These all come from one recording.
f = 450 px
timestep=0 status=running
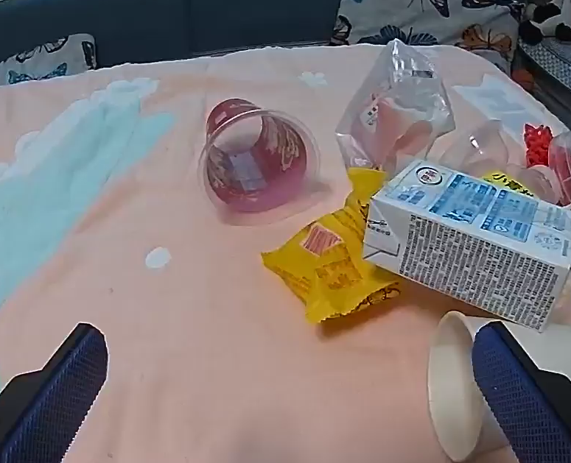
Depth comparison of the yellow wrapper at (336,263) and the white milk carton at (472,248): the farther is the yellow wrapper.
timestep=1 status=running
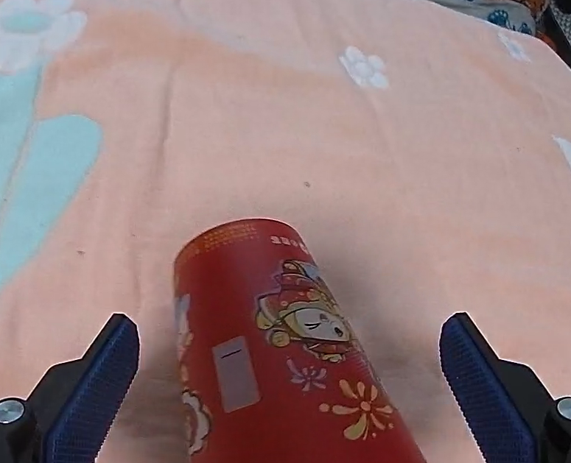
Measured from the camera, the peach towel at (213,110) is 25.4 cm away.
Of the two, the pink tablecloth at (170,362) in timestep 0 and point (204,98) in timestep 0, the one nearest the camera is the pink tablecloth at (170,362) in timestep 0.
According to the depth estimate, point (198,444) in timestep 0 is 22.0 cm from the camera.
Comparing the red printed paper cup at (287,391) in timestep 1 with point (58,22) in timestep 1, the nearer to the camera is the red printed paper cup at (287,391) in timestep 1.
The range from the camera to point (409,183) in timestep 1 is 26.7 cm.
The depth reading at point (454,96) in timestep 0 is 53.3 cm.
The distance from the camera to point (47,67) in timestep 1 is 23.8 cm.
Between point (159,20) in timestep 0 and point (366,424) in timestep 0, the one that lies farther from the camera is point (159,20) in timestep 0.
